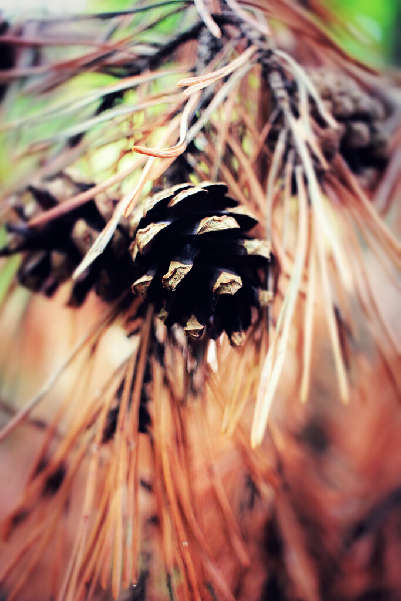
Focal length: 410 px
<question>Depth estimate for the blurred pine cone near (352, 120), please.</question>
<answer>It's about 15.3 centimeters away.</answer>
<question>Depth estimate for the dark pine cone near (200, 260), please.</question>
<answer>It's about 9.9 centimeters away.</answer>
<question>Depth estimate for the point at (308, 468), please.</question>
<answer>It's about 14.2 centimeters away.</answer>
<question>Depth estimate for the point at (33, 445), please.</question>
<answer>It's about 11.3 centimeters away.</answer>
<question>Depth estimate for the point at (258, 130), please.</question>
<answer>It's about 13.4 centimeters away.</answer>
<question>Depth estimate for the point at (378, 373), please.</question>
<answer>It's about 13.9 centimeters away.</answer>
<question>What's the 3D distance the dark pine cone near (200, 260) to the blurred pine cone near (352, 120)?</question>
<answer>They're about 9.7 centimeters apart.</answer>
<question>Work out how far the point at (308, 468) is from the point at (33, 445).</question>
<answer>It comes to 9.0 centimeters.</answer>
